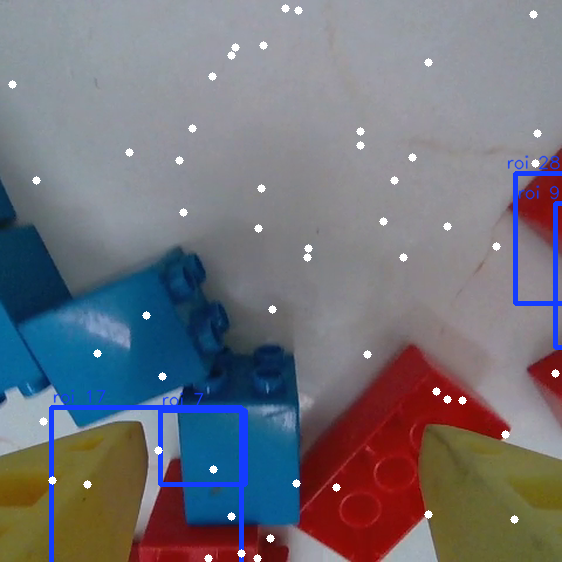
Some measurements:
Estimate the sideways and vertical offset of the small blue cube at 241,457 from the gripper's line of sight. I'd say 0.5in left and 1.0in down.
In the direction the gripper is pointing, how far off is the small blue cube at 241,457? 0.7in from the fingertips.
